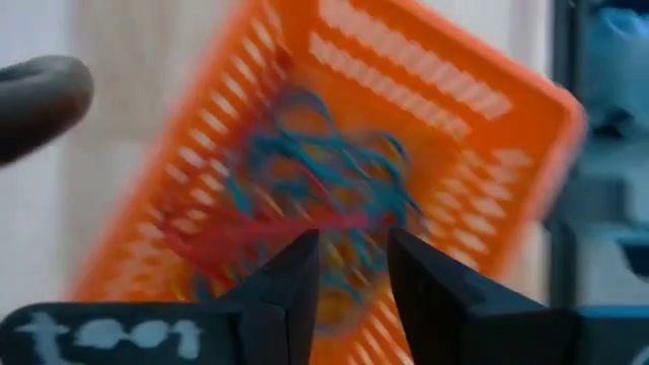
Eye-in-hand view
- finger alignment to the orange bin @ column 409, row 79 (inches): 0.9 to the right / 2.0 up
- the orange bin depth along approach from the gripper tips (inches): 1.5
